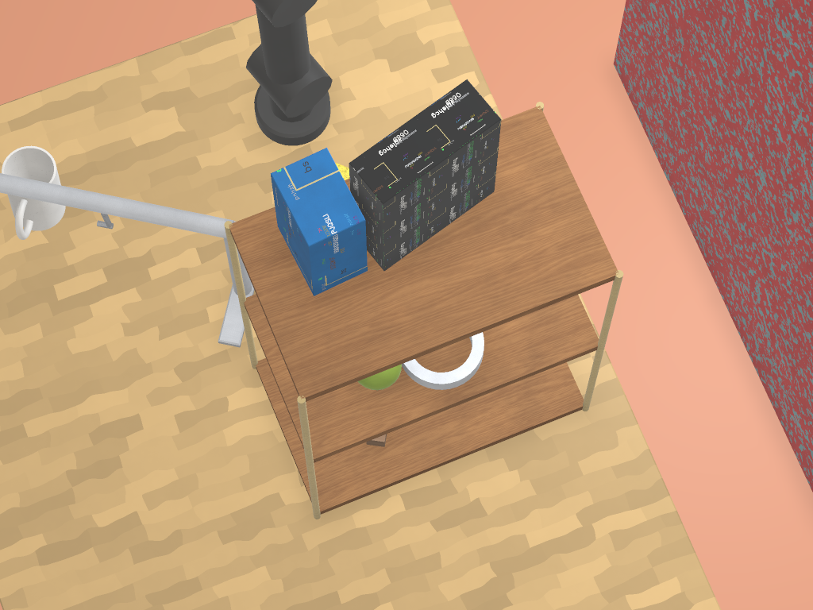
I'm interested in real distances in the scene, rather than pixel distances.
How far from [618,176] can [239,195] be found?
3.105 ft

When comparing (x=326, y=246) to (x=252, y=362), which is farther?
(x=252, y=362)

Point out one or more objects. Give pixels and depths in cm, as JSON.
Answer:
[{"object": "box", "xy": [320, 221], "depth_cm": 254.2}]

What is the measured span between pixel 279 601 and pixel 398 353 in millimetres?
573

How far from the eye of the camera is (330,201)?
2.55 metres

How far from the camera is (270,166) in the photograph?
3.30 m

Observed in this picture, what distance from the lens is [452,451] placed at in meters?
3.15

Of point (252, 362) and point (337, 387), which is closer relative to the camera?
point (337, 387)

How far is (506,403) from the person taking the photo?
3.18 meters

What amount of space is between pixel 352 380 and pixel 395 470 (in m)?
0.51

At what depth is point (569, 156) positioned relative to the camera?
13.253 ft

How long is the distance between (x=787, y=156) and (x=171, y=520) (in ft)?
3.25

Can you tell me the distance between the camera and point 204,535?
3.13m

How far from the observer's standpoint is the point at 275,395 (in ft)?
10.43

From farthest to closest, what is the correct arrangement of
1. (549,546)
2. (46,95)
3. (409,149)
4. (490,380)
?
(46,95) → (549,546) → (490,380) → (409,149)

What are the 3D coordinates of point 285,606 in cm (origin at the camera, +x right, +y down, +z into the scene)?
(-15.7, 39.0, 310.1)

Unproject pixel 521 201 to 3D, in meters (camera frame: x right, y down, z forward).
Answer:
(0.130, -0.118, 2.721)

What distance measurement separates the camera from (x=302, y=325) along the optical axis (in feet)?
8.77
